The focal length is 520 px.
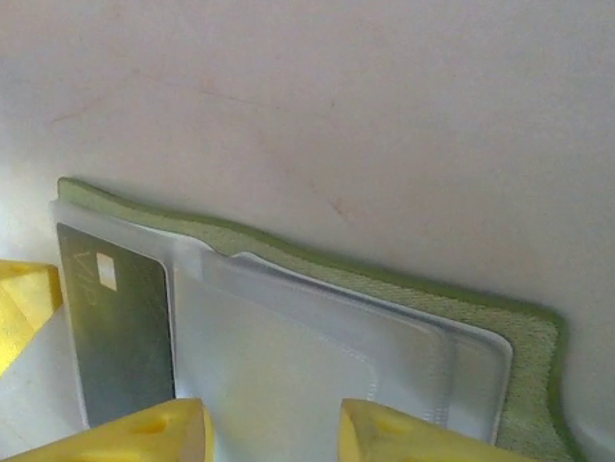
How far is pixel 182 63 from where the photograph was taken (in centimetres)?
12.9

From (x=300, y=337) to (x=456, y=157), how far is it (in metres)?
0.057

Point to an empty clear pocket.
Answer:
(293, 355)

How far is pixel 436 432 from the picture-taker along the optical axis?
78mm

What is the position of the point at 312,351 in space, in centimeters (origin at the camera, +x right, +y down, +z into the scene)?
(0.1, 2.9, 12.5)

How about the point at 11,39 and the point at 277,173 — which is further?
the point at 11,39

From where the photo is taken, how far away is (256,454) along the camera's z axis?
14.6 cm

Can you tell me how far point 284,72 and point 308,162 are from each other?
0.065ft

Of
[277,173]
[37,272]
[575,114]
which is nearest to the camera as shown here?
[575,114]

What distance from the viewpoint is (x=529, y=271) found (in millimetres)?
95

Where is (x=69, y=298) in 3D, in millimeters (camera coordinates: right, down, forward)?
(-83, 23, 175)

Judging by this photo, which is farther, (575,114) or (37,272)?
(37,272)

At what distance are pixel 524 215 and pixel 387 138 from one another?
2.8 cm

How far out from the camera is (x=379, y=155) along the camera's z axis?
0.344 ft

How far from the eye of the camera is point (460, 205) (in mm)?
98

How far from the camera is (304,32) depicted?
10.7cm

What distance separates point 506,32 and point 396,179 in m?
0.032

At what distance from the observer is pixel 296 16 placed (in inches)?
4.20
